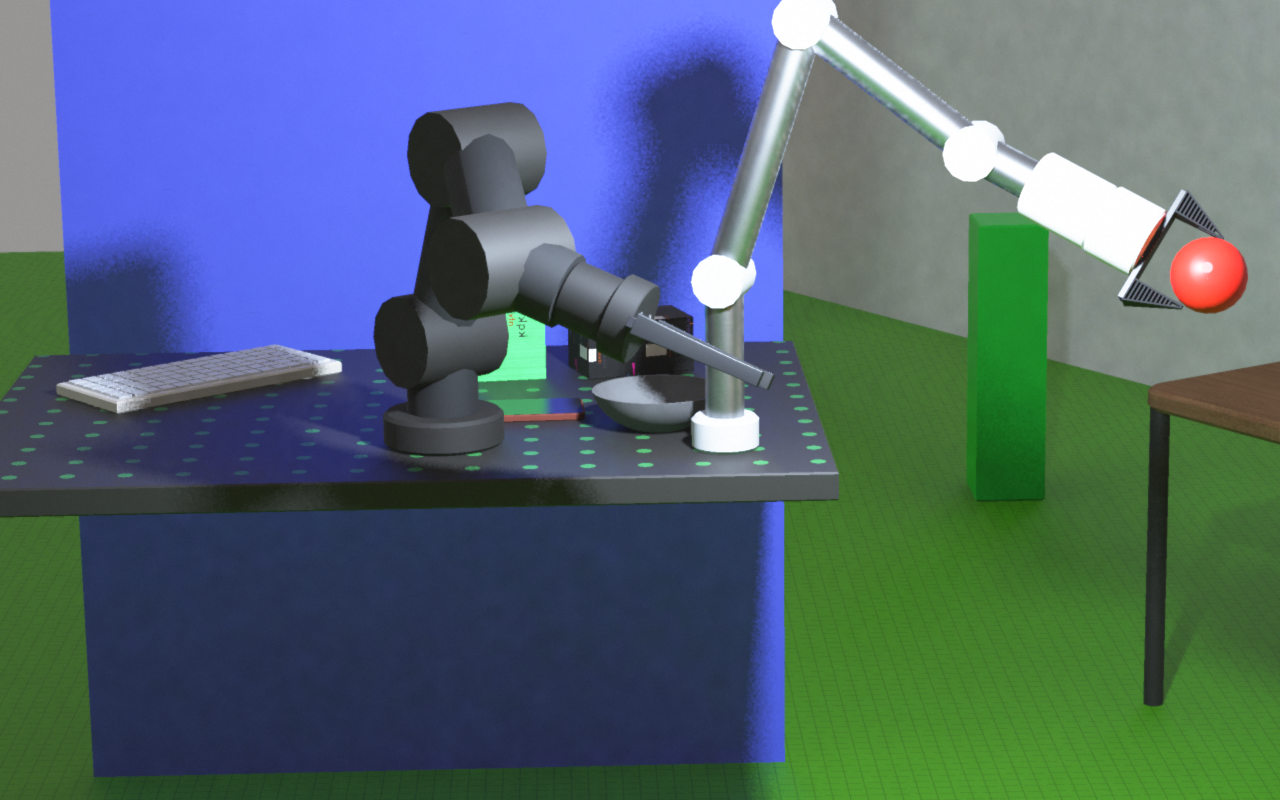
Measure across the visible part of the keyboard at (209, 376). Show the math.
True size ≈ 30.0 cm
Edges: (75, 400), (322, 357)
Size in the image = √((322 − 75)² + (400 − 357)²) = 251 px
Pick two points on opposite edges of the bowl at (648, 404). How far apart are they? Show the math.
True size ≈ 11.4 cm
Edges: (598, 404), (705, 404)
Size in the image = 705 − 598 = 107 px
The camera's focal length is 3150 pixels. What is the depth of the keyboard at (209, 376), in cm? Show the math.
Depth = focal length × true size ÷ size in the image = 3150 × 30.0 ÷ 251 = 376.5 cm
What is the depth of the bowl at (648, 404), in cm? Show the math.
Depth = focal length × true size ÷ size in the image = 3150 × 11.4 ÷ 107 = 335.6 cm
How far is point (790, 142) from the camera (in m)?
7.375
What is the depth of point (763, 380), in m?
2.933
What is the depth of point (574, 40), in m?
4.036
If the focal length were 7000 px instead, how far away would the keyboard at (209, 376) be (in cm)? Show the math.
Depth = focal length × true size ÷ size in the image = 7000 × 30.0 ÷ 251 = 836.7 cm
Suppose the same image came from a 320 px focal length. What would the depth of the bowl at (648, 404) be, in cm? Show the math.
Depth = focal length × true size ÷ size in the image = 320 × 11.4 ÷ 107 = 34.1 cm
